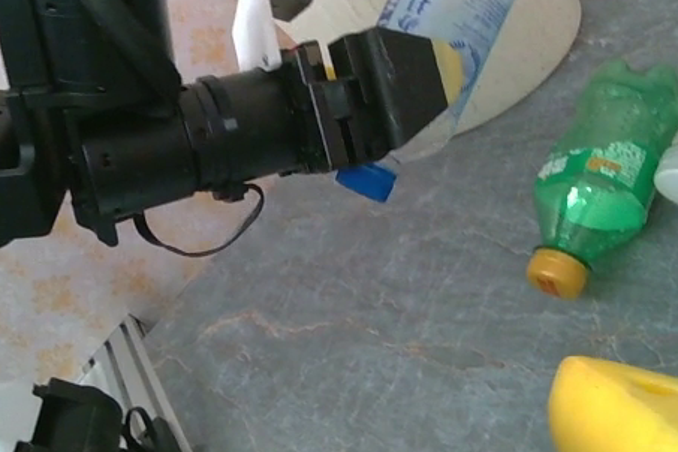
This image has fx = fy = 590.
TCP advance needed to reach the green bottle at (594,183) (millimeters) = 225
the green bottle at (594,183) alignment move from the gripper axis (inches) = right by 7.6; down by 3.2
